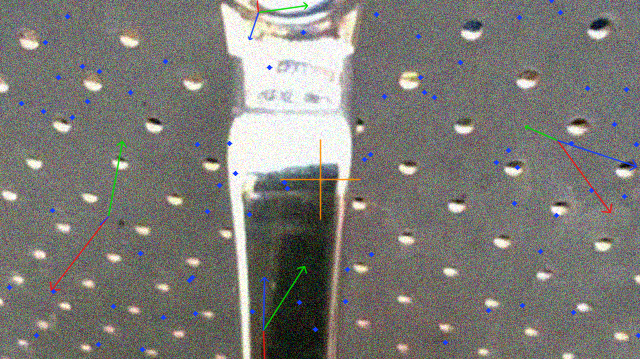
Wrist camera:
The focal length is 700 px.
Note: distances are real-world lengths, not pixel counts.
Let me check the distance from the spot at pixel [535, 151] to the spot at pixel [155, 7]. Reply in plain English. The vector from the spot at pixel [535, 151] to the spot at pixel [155, 7] has a length of 9.6 centimeters.
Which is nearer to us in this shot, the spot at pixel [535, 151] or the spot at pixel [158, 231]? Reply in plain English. Between the spot at pixel [535, 151] and the spot at pixel [158, 231], the one closer to the camera is the spot at pixel [535, 151].
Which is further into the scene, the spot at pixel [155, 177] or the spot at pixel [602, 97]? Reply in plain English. Given the spot at pixel [155, 177] and the spot at pixel [602, 97], the farther one from the lens is the spot at pixel [155, 177].
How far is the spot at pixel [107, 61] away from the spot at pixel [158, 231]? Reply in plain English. The segment joining the spot at pixel [107, 61] and the spot at pixel [158, 231] has a length of 5.9 centimeters.
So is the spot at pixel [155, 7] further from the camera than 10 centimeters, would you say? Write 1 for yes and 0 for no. 1
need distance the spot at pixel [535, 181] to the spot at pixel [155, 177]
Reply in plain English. The distance of the spot at pixel [535, 181] from the spot at pixel [155, 177] is about 10.0 centimeters.
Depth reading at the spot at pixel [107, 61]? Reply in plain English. The camera is separated from the spot at pixel [107, 61] by 16.8 centimeters.
